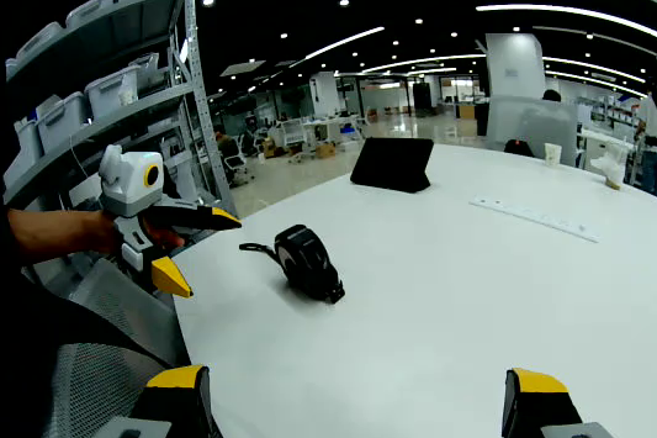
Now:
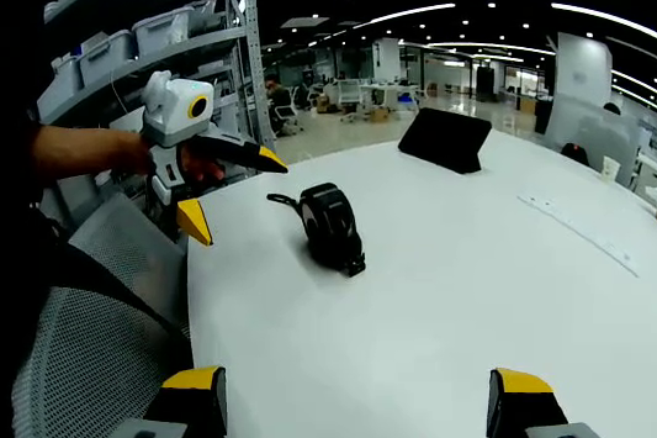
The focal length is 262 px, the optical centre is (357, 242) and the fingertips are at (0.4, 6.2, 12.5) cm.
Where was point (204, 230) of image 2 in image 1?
[182, 283]
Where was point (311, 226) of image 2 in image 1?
[289, 265]
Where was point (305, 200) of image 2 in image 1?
[279, 243]
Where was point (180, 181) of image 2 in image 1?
[149, 244]
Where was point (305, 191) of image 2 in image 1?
[278, 235]
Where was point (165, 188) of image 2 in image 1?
[136, 252]
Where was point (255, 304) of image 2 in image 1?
[250, 341]
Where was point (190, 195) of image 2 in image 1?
[162, 254]
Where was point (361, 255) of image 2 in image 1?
[339, 283]
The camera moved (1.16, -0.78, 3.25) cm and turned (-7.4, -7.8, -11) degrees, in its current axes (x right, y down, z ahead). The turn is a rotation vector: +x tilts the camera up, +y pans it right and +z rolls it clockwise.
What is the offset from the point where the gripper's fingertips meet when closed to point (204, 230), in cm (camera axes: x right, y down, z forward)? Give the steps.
In image 1: (182, 283)
Lens distortion: too large to triangulate
Depth ~ 20.9 cm
Right of the camera ~ -14.0 cm
Down from the camera ~ -1.2 cm
Offset = (right, down, depth) - fingertips = (-14.0, -1.2, 20.9) - (0.4, 6.2, 12.5) = (-14.4, -7.4, 8.4) cm
Between the fingers? no
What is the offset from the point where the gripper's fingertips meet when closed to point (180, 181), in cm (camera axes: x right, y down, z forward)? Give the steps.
In image 1: (149, 244)
Lens distortion: too large to triangulate
Depth ~ 21.1 cm
Right of the camera ~ -17.6 cm
Down from the camera ~ -6.0 cm
Offset = (right, down, depth) - fingertips = (-17.6, -6.0, 21.1) - (0.4, 6.2, 12.5) = (-18.0, -12.2, 8.6) cm
Between the fingers? no
